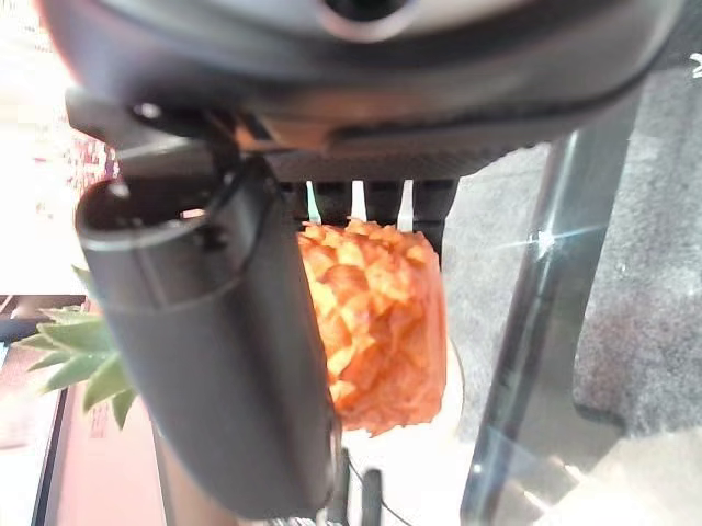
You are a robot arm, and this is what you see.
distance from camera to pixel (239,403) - 5.6 centimetres.
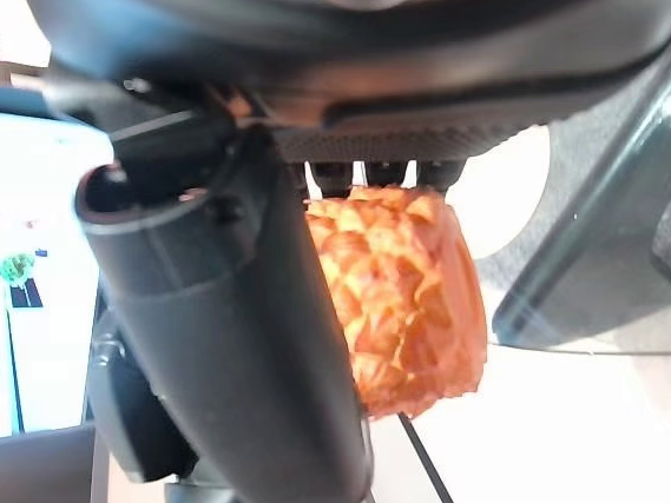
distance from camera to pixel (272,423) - 6.5 centimetres.
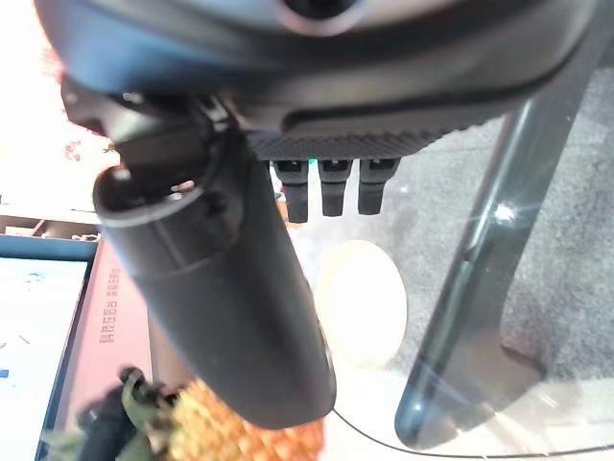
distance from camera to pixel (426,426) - 31.6 centimetres.
